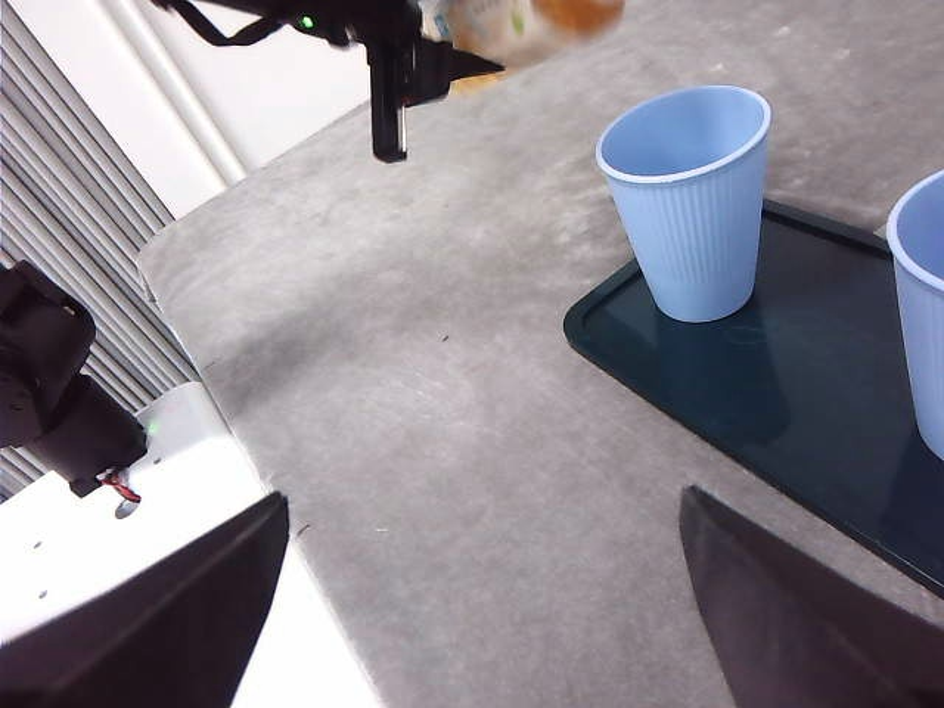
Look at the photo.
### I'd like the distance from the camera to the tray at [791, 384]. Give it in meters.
About 0.333 m.

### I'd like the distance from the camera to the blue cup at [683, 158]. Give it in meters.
About 0.367 m.

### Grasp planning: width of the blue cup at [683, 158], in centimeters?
Just about 7.4 cm.

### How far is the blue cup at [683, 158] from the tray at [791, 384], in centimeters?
About 13.4 cm apart.

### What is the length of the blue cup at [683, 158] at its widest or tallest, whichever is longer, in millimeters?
Looks like 121 mm.

